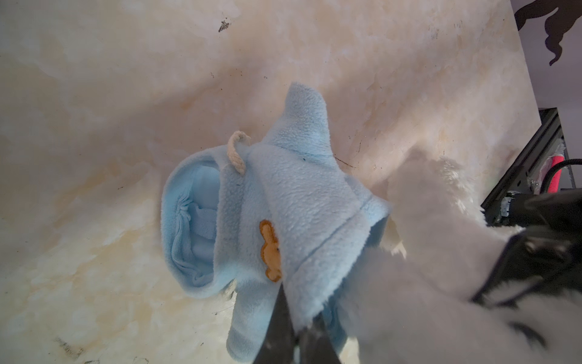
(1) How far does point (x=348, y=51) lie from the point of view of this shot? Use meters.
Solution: 0.262 meters.
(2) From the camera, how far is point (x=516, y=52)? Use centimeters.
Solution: 43.0 centimeters.
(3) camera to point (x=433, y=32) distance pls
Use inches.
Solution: 12.8 inches.
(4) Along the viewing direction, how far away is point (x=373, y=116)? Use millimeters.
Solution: 278 millimeters.
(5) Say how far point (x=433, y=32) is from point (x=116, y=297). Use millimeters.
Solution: 510 millimeters.
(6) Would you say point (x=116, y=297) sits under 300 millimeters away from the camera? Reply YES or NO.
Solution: YES.
